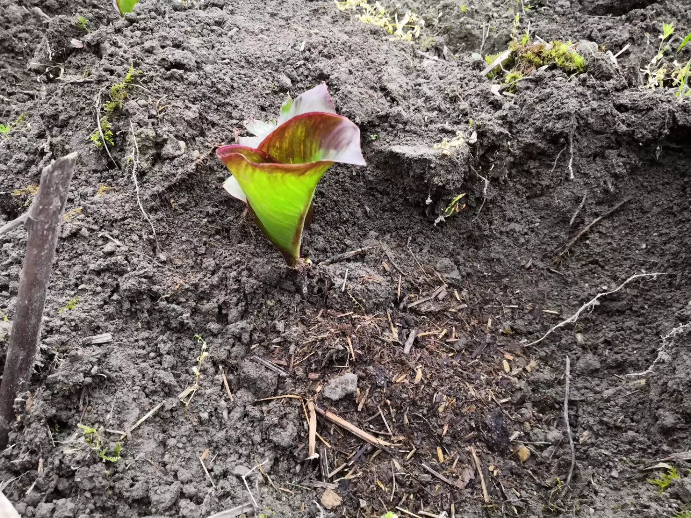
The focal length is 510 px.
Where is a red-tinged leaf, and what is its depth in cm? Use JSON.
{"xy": [276, 193], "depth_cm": 38.8}
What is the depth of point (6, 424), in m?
0.356
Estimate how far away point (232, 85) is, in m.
0.539
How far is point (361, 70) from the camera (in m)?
0.570
